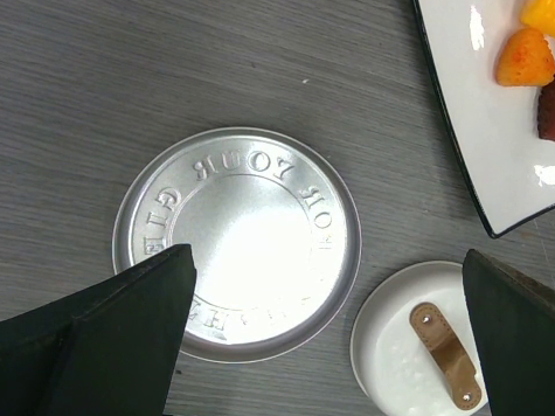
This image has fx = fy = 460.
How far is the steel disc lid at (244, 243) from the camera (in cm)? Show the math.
Actual size ≈ 14.2 cm
Opposite edges: (167, 150), (318, 331)
Size in the image = √((318 − 167)² + (331 − 150)²) = 236 px
Depth = focal length × actual size ÷ size in the image = 460 × 14.2 ÷ 236 = 27.7 cm
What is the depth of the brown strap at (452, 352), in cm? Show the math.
Actual size ≈ 1.8 cm
Opposite edges: (435, 361), (462, 347)
Size in the image = √((462 − 435)² + (361 − 347)²) = 30 px
Depth = focal length × actual size ÷ size in the image = 460 × 1.8 ÷ 30 = 27.6 cm
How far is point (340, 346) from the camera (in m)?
0.30
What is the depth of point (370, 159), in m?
0.28
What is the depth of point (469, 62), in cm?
26.8
